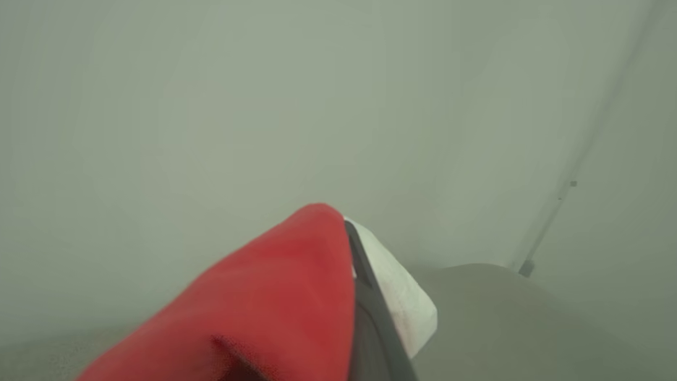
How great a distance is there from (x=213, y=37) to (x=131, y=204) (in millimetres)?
231

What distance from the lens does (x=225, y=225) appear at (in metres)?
0.506

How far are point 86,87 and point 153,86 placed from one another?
68 millimetres

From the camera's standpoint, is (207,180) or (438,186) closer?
(207,180)

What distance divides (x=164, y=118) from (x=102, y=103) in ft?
0.217

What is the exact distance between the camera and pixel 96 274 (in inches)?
17.39

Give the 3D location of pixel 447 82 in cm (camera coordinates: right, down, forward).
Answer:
(17.4, -17.5, 58.9)

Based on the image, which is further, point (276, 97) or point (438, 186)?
point (438, 186)

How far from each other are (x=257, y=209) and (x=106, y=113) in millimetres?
224

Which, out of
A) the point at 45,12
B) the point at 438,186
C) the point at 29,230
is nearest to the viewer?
the point at 45,12

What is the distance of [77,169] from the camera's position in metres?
0.404

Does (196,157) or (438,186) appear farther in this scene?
(438,186)

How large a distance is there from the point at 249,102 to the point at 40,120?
229 mm

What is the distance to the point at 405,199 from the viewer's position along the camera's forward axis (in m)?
0.667

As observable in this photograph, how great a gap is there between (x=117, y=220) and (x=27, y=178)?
0.343ft

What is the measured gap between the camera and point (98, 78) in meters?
0.377

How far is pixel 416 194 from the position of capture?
0.676 m

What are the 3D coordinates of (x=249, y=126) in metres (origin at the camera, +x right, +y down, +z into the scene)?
(-0.121, -0.085, 0.472)

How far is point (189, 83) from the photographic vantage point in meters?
0.422

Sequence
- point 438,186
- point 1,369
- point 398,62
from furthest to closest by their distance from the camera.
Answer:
1. point 438,186
2. point 398,62
3. point 1,369

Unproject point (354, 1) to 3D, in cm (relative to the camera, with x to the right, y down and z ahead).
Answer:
(1.8, -24.4, 46.4)

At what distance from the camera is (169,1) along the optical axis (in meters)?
0.378

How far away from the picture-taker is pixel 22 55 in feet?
1.093
